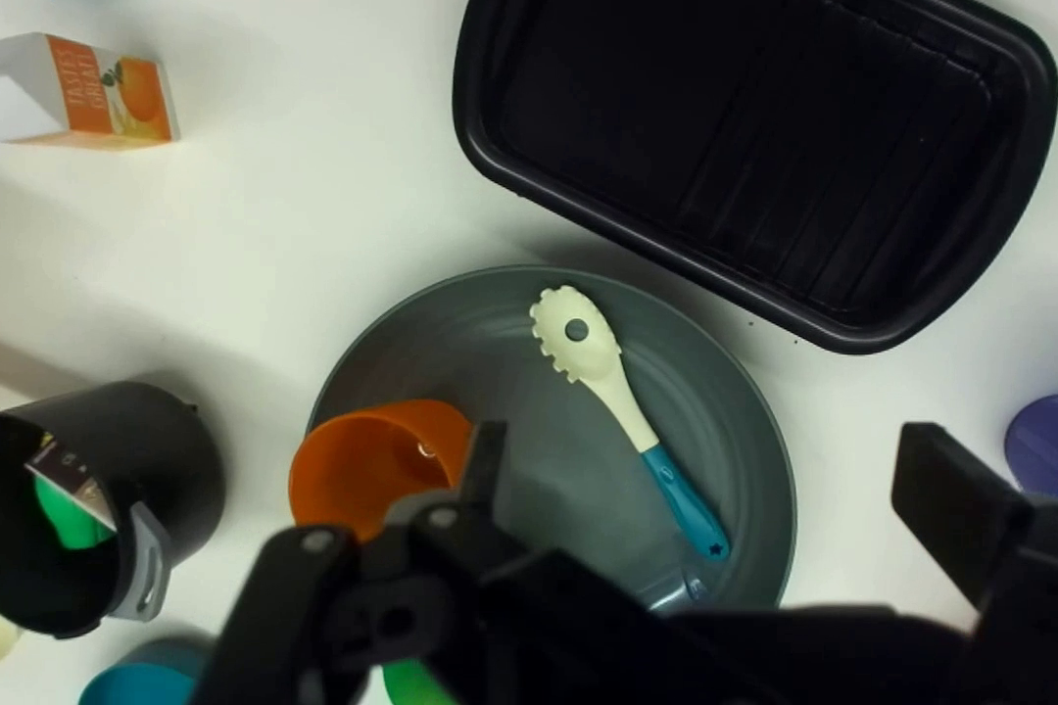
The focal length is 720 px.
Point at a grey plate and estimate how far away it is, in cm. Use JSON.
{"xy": [528, 347], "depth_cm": 37.2}
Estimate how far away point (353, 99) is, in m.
0.367
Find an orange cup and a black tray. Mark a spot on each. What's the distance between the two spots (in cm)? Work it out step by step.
Orange cup: at (361, 469), depth ≈ 36.2 cm
Black tray: at (754, 147), depth ≈ 34.1 cm
Difference in the image plane ≈ 24.8 cm
Depth difference = 36.2 − 34.1 = 2.1 cm
Distance = √(difference in the image plane² + depth difference²) = √(24.8² + 2.1²) = 24.9 cm
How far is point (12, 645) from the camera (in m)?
0.439
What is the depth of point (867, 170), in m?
0.335
